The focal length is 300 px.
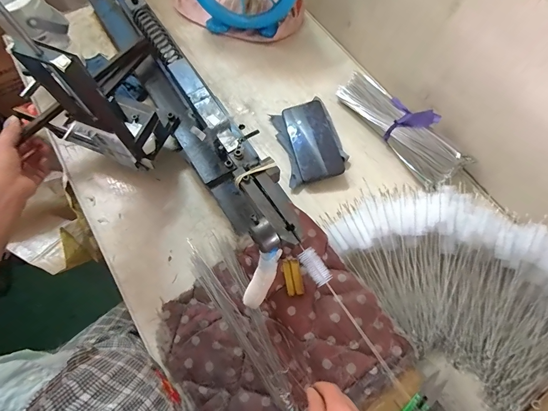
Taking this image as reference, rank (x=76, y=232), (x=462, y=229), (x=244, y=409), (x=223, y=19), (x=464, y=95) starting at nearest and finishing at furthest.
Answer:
(x=244, y=409) → (x=462, y=229) → (x=464, y=95) → (x=76, y=232) → (x=223, y=19)

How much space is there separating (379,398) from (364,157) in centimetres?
37.9

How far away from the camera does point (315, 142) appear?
566 millimetres

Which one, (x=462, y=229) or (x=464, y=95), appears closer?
(x=462, y=229)

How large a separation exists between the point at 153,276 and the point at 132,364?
7.82 inches

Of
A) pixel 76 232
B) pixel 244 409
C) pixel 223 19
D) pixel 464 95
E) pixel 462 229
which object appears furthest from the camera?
pixel 223 19

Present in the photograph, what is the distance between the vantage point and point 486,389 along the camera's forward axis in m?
0.43

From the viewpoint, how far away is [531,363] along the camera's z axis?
1.369 ft

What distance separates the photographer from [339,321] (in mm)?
402

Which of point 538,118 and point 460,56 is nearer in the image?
point 538,118

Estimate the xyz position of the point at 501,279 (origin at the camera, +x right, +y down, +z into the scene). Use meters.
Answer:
(0.336, 0.109, 0.451)

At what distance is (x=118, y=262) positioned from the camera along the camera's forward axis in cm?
48.5

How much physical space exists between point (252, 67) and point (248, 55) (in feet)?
0.10

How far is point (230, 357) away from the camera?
1.401 feet

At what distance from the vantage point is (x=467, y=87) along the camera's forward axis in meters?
0.48

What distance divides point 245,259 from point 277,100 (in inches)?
13.39

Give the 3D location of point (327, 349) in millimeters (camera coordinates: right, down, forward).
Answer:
(69, 185, 393)

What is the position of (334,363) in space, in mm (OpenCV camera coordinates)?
(76, 200, 387)

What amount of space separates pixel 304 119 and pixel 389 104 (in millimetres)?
157

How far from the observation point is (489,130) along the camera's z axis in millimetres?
484

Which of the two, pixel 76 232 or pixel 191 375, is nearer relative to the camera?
pixel 191 375

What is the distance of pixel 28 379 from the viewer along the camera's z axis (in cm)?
22.9

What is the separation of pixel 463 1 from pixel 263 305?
0.52m
